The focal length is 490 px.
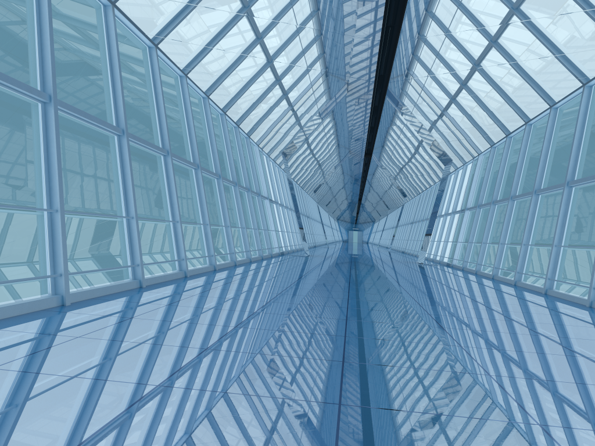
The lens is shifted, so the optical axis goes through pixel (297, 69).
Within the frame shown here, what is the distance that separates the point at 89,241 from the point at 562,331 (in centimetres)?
3089

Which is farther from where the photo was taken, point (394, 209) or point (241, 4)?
point (394, 209)

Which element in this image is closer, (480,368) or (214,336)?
(480,368)

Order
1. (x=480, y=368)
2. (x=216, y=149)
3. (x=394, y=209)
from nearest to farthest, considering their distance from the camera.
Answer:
(x=480, y=368)
(x=216, y=149)
(x=394, y=209)

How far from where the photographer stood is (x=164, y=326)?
4.36 meters

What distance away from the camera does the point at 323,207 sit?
57987 mm

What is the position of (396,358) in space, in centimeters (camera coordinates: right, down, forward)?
(75, 219, 374)

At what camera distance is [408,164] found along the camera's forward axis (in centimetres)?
2036

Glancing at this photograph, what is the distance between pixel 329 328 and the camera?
15.6ft

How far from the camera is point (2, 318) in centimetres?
425

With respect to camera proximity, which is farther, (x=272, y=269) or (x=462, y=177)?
(x=462, y=177)

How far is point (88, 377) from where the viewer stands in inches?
110

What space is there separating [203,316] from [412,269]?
12188 millimetres

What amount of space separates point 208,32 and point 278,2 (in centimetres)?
239

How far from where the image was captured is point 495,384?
3.18m

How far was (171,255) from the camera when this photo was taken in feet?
84.4

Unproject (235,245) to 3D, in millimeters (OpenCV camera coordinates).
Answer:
(-3269, 9310, 25987)

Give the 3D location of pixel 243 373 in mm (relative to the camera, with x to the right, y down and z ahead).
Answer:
(-341, 1903, 3085)

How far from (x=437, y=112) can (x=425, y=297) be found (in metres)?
4.85

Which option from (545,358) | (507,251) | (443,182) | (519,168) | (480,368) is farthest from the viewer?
(507,251)

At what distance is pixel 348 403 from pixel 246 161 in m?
30.6

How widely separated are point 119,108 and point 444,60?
5388 millimetres

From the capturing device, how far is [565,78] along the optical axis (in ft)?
34.2
